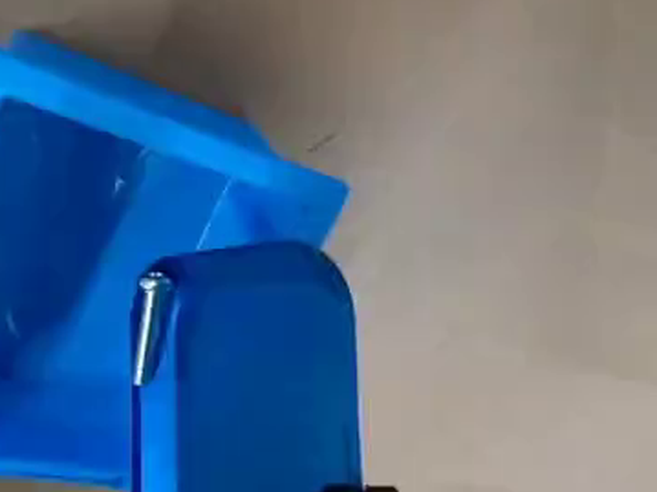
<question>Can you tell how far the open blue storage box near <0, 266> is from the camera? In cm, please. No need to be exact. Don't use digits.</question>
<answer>Twenty-nine centimetres</answer>
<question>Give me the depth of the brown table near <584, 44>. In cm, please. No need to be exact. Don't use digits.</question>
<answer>Thirty-two centimetres</answer>
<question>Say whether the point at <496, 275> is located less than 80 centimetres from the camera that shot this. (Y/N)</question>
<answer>Y</answer>
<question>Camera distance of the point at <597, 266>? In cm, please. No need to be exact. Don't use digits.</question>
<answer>Thirty-nine centimetres</answer>
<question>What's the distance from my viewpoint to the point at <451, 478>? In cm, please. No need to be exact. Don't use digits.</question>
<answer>Forty-four centimetres</answer>
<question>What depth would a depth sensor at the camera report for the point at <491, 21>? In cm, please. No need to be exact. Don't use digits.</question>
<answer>Thirty centimetres</answer>
